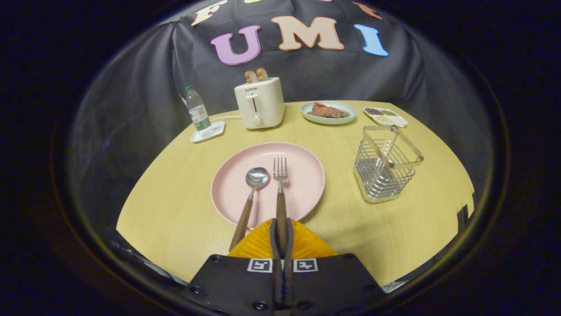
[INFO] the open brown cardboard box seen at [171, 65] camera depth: Not in frame
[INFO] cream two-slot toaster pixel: [259, 103]
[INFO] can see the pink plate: Yep
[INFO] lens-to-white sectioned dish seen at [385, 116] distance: 40.9cm
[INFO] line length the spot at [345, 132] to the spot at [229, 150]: 33.6cm
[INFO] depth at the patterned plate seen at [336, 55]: Not in view
